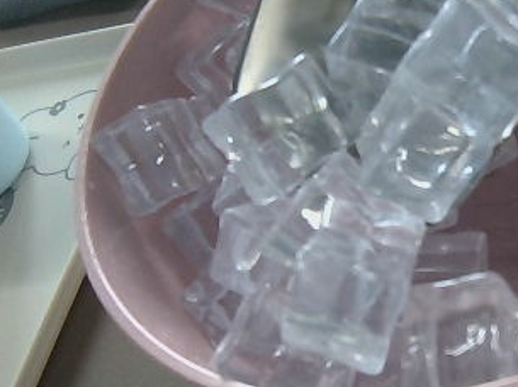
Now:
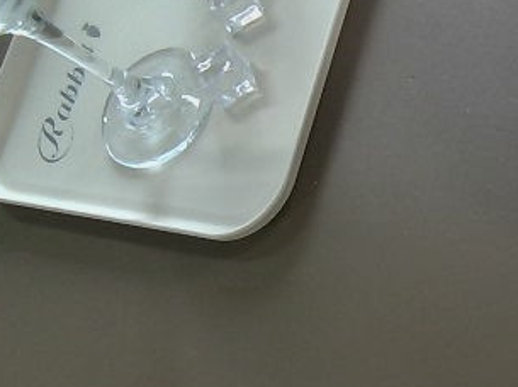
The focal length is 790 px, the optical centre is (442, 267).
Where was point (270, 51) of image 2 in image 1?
out of view
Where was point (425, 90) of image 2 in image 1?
out of view
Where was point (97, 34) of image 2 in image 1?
out of view
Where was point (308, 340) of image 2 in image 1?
out of view
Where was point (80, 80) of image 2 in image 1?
out of view
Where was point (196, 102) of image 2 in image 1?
out of view
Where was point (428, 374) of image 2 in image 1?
out of view
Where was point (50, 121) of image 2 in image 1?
out of view
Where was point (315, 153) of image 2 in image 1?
out of view
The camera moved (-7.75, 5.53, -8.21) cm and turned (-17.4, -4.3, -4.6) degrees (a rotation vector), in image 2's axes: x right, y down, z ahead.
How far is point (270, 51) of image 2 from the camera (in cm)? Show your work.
In image 1: out of view, so can't triangulate
Depth ≈ 39.9 cm
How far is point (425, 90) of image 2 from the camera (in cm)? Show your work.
In image 1: out of view, so can't triangulate
Depth ≈ 36.0 cm
